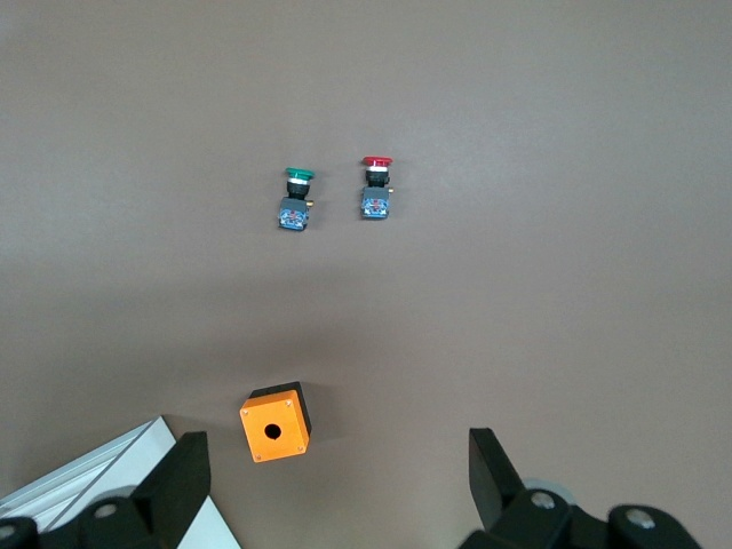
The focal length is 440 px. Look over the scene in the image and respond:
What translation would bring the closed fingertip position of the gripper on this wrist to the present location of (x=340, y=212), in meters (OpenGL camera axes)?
(-0.027, 0.146, -0.431)

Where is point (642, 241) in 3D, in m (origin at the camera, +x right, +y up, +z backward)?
(0.370, 0.047, -0.594)

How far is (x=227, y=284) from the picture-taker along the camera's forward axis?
24.12 inches

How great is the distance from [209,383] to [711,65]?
0.791 m

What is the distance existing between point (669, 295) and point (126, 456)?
29.11 inches

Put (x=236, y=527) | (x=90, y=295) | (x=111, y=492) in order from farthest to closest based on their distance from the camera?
(x=236, y=527) → (x=90, y=295) → (x=111, y=492)

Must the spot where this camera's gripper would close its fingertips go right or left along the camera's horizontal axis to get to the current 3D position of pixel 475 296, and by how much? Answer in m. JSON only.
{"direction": "right", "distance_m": 0.157}

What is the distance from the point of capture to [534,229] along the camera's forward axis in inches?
23.40

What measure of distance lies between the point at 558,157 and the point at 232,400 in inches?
22.16

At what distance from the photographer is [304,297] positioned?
2.015ft

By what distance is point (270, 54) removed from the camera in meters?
0.565

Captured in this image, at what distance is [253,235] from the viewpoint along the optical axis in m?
0.602

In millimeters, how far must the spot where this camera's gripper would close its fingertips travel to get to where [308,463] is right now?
541

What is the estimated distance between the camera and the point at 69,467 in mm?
633

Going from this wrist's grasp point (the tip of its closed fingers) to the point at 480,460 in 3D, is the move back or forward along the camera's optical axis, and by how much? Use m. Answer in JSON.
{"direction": "back", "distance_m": 0.031}

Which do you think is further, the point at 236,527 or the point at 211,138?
the point at 236,527

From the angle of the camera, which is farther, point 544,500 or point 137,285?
point 137,285

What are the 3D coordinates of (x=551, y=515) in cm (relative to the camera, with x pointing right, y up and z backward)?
(4.1, -5.4, -9.9)

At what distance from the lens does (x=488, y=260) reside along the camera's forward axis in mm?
602

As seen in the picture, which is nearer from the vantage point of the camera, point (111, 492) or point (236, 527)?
point (111, 492)

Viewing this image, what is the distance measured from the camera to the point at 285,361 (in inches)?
24.76

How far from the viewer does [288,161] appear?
58.6 cm

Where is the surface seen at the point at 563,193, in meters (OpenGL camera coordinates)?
(0.259, 0.110, -0.586)

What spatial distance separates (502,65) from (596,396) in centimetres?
47.3

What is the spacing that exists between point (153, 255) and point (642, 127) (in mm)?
675

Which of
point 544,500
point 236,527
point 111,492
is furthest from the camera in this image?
point 236,527

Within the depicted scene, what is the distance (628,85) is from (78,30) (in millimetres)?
711
